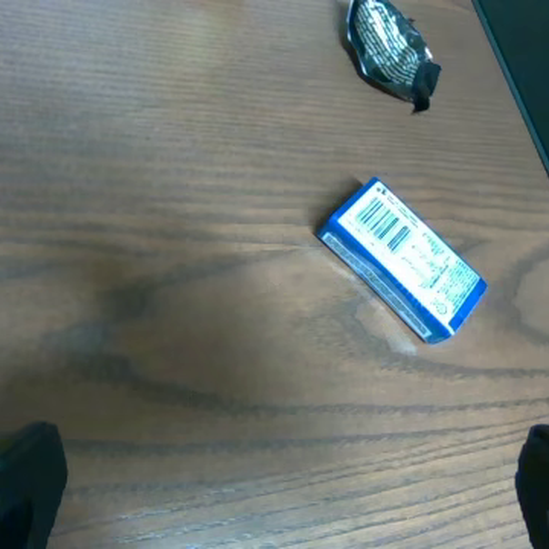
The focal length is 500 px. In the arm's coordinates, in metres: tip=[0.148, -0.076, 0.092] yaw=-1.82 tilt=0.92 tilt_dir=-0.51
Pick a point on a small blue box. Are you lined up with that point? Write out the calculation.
Small blue box: at (417, 273)
Going straight down, the gripper lands at: (194, 470)
Error right in the image ≈ 0.089 m
Error up in the image ≈ 0.086 m
Image right, in the arm's axes = (cos(yaw), sin(yaw)) = (cos(-1.82), sin(-1.82)) = (-0.247, -0.969)
Image up, in the arm's axes = (-sin(yaw), cos(yaw)) = (0.969, -0.247)
Move = error right * image right + error up * image up = 0.089 * (-0.247, -0.969) + 0.086 * (0.969, -0.247) = (0.061, -0.107) m
New position = tip + move = (0.148, -0.076) + (0.061, -0.107) = (0.209, -0.183) m
Length of the move = sqrt(0.061^2 + (-0.107)^2) = 0.123 m
Lined up (within 0.02 m)? 0.123 >= 0.02, so no
